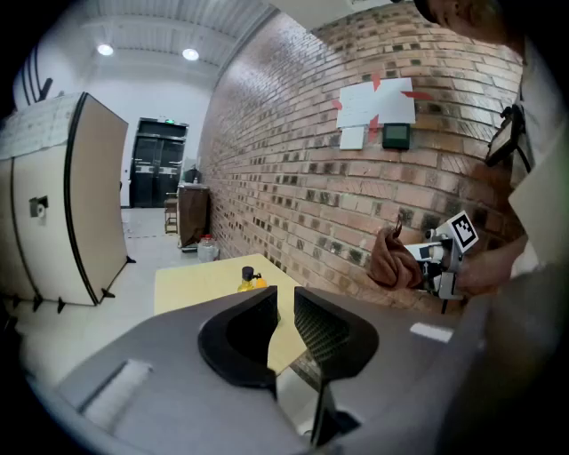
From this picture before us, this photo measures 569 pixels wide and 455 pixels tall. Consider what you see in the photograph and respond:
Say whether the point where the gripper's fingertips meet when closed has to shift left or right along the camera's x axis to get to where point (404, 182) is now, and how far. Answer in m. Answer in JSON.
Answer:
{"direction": "right", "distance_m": 0.348}

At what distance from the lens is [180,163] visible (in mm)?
3597

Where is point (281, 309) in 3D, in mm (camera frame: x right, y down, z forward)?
(-19, 329, 460)

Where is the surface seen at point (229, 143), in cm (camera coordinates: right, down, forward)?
(-67.7, -96.7, 139.8)

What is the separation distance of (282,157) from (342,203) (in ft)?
1.483

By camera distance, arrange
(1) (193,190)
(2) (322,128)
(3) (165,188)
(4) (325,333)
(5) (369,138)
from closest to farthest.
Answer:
(4) (325,333) < (5) (369,138) < (2) (322,128) < (1) (193,190) < (3) (165,188)

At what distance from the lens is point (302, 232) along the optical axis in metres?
0.622

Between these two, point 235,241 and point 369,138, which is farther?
point 235,241

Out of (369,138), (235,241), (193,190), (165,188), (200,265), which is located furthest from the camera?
(165,188)

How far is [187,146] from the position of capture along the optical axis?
3557 millimetres

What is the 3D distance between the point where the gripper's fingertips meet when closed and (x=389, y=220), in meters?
0.403

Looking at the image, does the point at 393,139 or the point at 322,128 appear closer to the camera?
the point at 393,139

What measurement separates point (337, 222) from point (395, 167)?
0.904 feet

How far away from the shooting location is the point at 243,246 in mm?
1108

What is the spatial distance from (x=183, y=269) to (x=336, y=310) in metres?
0.727

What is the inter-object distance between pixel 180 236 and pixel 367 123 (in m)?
2.359

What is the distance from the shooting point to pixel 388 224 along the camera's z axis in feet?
1.178

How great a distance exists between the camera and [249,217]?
101.0 cm

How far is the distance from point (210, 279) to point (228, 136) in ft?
5.699

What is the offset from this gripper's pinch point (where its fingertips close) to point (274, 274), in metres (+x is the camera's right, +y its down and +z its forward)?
(-0.072, 0.217, 0.580)

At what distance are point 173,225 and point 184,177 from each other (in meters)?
1.145

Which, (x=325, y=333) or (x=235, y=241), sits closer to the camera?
(x=325, y=333)

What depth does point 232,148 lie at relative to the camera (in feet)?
4.328

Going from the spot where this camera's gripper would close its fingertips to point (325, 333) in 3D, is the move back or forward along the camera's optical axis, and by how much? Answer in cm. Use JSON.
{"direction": "back", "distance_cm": 4.3}

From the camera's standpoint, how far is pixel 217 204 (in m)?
1.701

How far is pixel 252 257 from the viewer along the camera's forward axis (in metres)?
0.819

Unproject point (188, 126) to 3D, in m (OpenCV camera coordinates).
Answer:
(-3.350, -3.327, 3.350)
